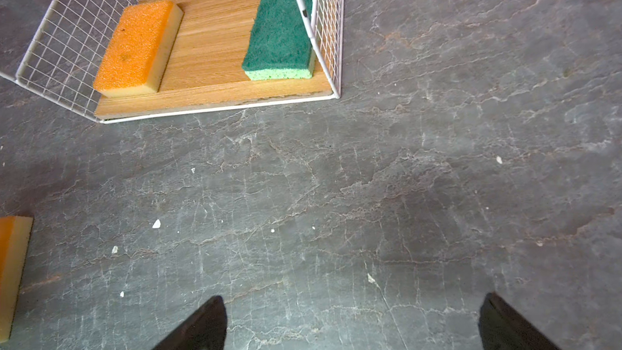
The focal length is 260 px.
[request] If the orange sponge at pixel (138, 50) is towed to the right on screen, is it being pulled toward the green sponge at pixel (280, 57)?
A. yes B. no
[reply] A
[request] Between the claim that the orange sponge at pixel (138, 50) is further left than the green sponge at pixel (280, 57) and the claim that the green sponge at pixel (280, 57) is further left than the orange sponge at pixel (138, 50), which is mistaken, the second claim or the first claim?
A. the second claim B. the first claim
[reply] A
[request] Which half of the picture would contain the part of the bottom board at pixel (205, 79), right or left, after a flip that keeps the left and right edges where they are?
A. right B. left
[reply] B
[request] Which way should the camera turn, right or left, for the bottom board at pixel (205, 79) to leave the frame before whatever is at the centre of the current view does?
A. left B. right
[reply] B
